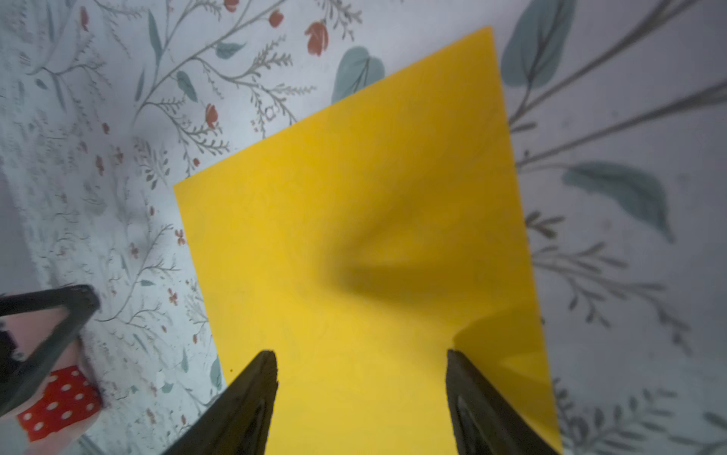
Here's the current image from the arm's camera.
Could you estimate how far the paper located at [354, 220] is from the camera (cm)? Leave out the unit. 10.7
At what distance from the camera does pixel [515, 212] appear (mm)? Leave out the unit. 79
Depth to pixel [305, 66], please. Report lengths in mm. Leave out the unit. 106
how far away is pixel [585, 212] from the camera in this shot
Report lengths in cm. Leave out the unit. 7.0
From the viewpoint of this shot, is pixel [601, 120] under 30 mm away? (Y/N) N.
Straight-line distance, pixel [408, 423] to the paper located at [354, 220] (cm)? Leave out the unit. 8.7
